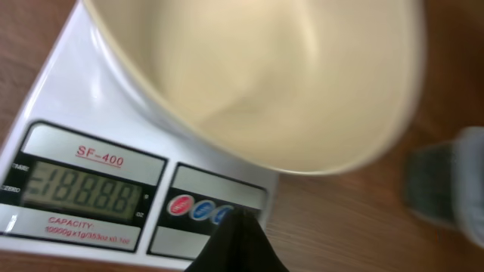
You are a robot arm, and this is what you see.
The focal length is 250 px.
Input: Told to pick the object farther left in the photo, which should the robot choose: the round buttons at (198, 209) or the grey display?
Output: the grey display
Input: Which direction, right or left as seen by the camera, moves the round buttons at (198, 209) horizontally farther from the grey display?
Output: right
Input: Would the centre of the photo get closer to the white square kitchen scale at (84, 99) if the white square kitchen scale at (84, 99) were nudged slightly leftward?
Output: no
